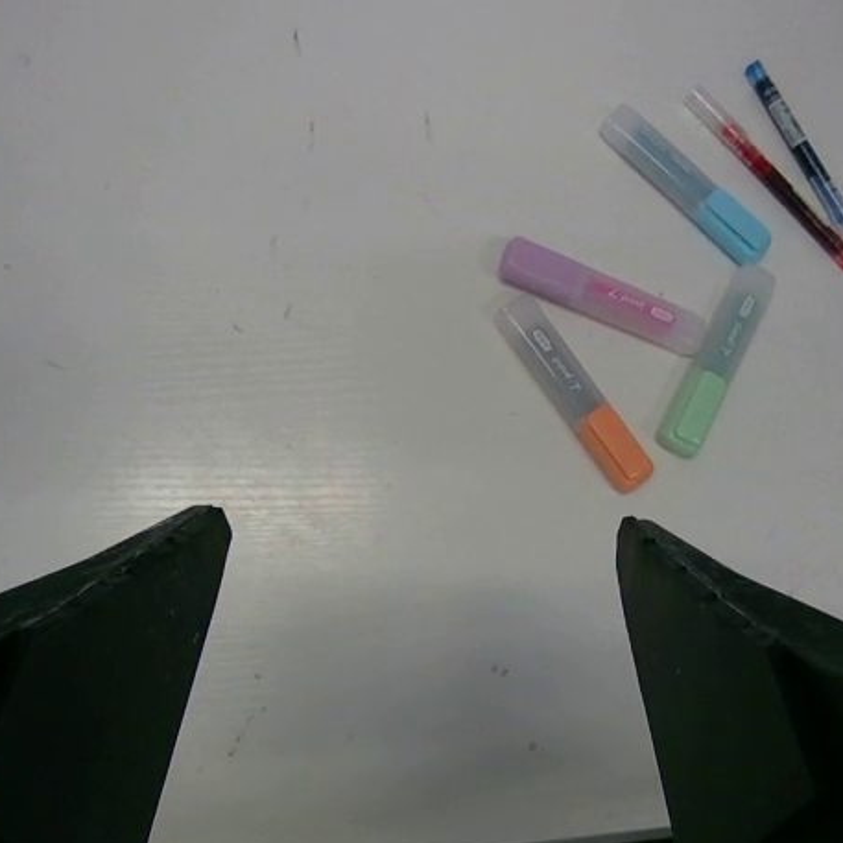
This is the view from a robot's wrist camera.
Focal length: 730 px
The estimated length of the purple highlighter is 4.7 in.
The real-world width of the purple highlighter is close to 0.9 in.
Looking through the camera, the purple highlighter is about 15.0 in away.
